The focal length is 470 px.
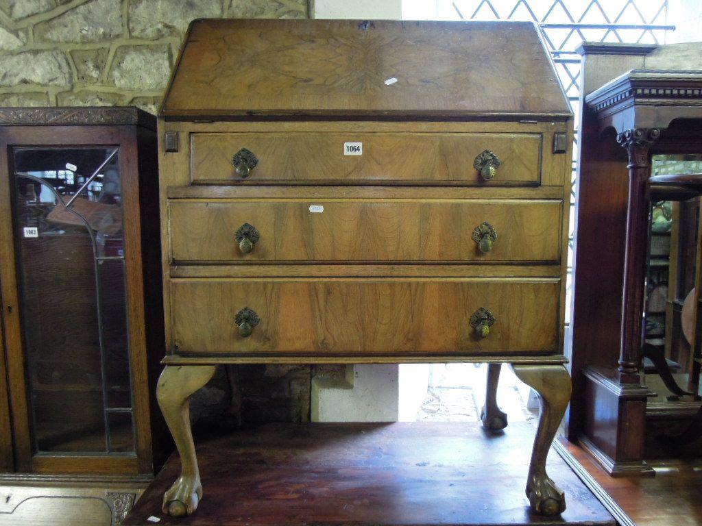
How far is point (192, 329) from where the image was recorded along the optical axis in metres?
1.31

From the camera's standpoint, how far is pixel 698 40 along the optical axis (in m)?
2.18

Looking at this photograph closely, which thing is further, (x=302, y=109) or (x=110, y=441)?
(x=110, y=441)

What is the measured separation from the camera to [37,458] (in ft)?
5.39

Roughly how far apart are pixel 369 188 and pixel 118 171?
87 centimetres

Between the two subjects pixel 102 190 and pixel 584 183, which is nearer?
pixel 102 190

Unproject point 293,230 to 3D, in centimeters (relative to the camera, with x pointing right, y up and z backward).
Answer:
(-16, 9, -128)

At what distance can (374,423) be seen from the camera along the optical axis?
6.55 feet

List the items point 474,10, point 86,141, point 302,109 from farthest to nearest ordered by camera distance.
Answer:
1. point 474,10
2. point 86,141
3. point 302,109

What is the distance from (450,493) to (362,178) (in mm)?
1057

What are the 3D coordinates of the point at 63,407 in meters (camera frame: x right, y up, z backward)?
(-1.04, -0.52, -1.68)

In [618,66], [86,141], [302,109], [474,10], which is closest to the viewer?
[302,109]

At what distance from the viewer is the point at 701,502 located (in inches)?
61.0

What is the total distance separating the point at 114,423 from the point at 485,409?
1439 mm

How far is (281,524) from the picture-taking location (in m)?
1.38

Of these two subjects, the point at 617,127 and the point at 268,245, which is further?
the point at 617,127

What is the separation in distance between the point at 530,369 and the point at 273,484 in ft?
3.03

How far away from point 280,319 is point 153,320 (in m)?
0.60

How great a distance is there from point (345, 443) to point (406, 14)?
179cm

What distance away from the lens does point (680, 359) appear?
1.92 meters

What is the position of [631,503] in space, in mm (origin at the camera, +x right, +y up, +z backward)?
(925, -796, -1536)

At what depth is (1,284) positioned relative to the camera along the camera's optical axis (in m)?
1.59

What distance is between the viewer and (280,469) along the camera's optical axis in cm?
166
